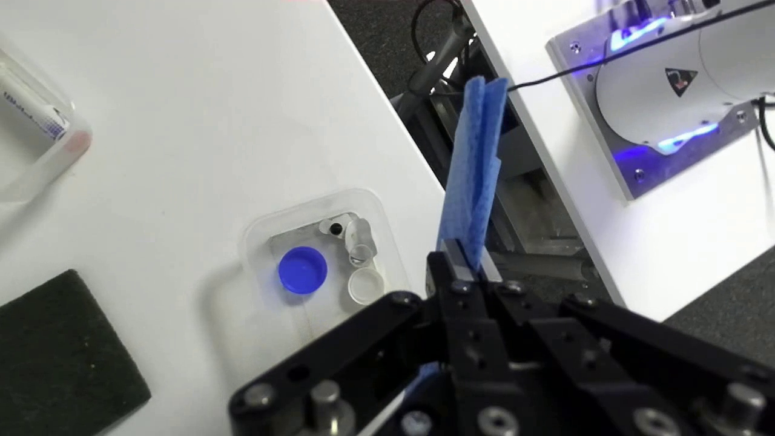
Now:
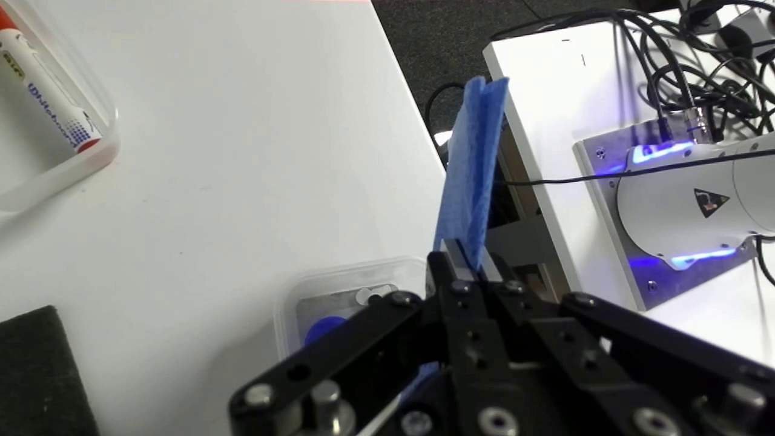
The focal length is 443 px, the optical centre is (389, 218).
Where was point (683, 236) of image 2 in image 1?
[662, 119]
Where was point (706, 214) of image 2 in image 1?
[679, 93]
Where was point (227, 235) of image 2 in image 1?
[198, 192]
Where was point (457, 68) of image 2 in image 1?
out of view
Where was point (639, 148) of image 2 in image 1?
[618, 32]
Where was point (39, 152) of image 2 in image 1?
[27, 147]
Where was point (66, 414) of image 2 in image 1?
[102, 348]
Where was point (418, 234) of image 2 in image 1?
[369, 164]
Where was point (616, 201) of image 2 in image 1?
[595, 95]
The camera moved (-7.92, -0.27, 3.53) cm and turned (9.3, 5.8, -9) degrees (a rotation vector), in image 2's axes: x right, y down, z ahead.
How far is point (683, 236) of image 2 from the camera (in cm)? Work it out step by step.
In image 1: (662, 119)
Lens distortion: small
With the camera's turn undone = (662, 119) rotated by (-9.3, -5.8, 9) degrees = (606, 233)
Disparity in x = 606 − 683 = -77 px
Pixels from centre = 606 − 389 = 217 px
Depth = (focal length × move right − pixels from centre × move ahead) / disparity = (443 × (-7.92) − 217 × 3.53) / (-77) = (-3508.56 − 766.01) / (-77) = -4274.57 / (-77) = 55.5 cm
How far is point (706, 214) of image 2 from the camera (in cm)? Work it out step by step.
In image 1: (679, 93)
Lens distortion: small
With the camera's turn undone = (679, 93) rotated by (-9.3, -5.8, 9) degrees = (622, 212)
Disparity in x = 622 − 706 = -84 px
Pixels from centre = 622 − 389 = 233 px
Depth = (focal length × move right − pixels from centre × move ahead) / disparity = (443 × (-7.92) − 233 × 3.53) / (-84) = (-3508.56 − 822.49) / (-84) = -4331.05 / (-84) = 51.6 cm
